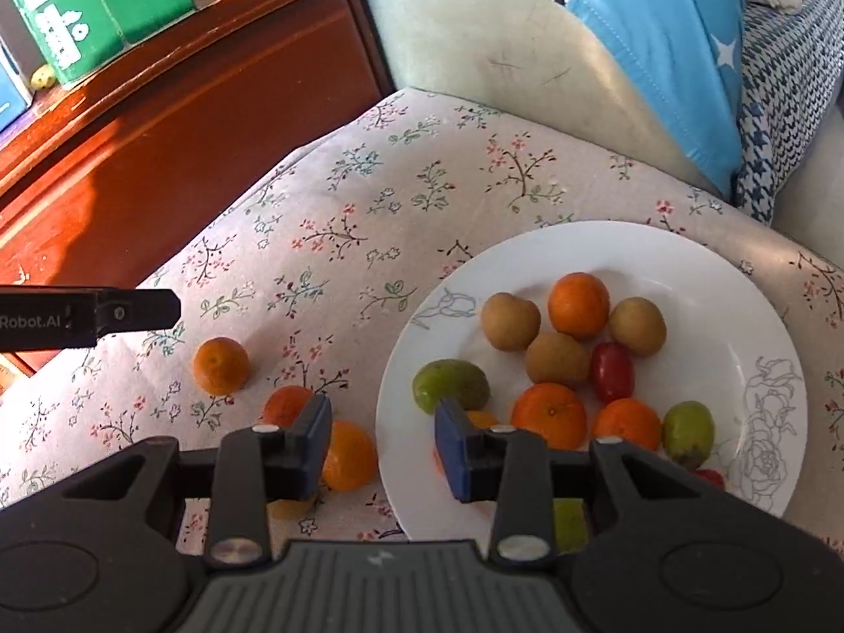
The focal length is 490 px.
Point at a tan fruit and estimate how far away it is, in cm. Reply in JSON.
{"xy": [511, 321], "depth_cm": 22.3}
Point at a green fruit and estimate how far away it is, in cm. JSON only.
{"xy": [449, 377], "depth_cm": 20.7}
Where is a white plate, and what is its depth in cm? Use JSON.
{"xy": [729, 356], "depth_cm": 18.8}
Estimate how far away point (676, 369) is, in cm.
19.9
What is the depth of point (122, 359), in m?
0.34
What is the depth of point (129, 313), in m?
0.19
